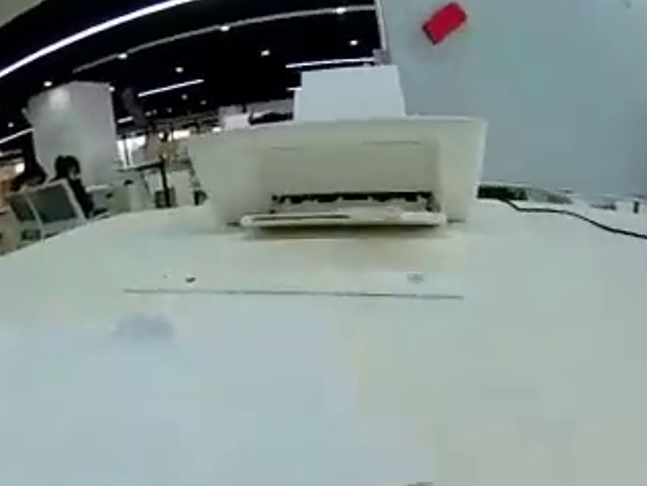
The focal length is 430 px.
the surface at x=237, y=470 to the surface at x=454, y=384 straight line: 9.4 centimeters.
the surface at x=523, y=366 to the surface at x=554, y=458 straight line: 5.8 centimeters.
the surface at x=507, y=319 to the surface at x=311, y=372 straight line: 10.8 centimeters.
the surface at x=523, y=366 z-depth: 16.7 centimeters.
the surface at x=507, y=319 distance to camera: 21.2 centimeters.
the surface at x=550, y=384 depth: 15.1 centimeters.
